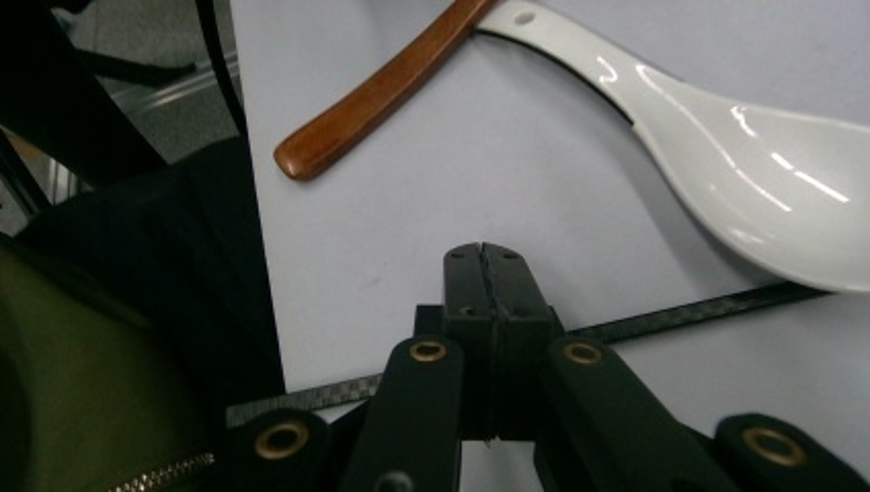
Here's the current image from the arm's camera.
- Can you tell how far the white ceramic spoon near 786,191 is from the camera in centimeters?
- 10.8cm
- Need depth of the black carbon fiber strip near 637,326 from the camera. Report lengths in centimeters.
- 10.8cm
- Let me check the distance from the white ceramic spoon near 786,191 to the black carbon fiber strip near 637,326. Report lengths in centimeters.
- 4.9cm
